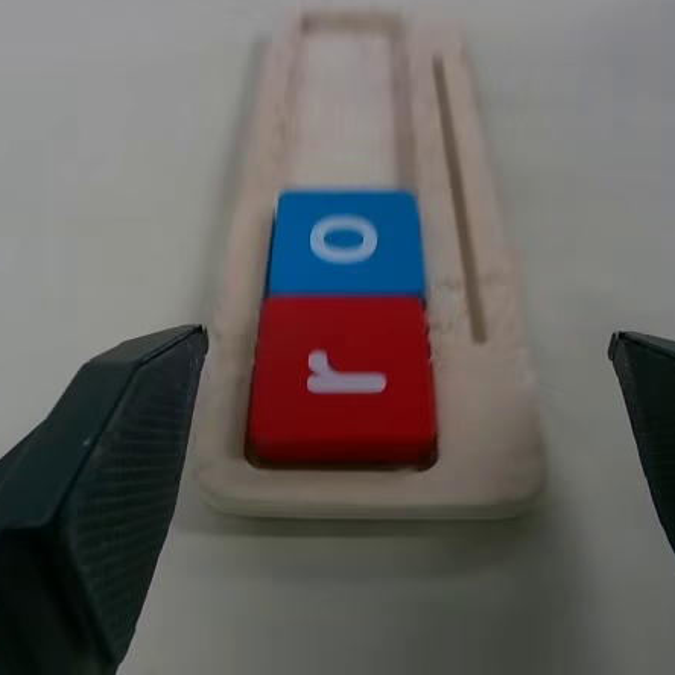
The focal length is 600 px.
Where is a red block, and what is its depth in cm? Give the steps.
Location: (341, 389)
Endpoints: (254, 380), (430, 380)
Span in pixels = 430 - 254 = 176 px
Physical span: about 3.1 cm
Depth = focal length * physical span / span in pixels = 600 * 3.1 / 176 = 10.6 cm
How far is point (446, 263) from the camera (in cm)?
13.6
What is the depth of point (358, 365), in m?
0.108
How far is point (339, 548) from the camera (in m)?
0.104
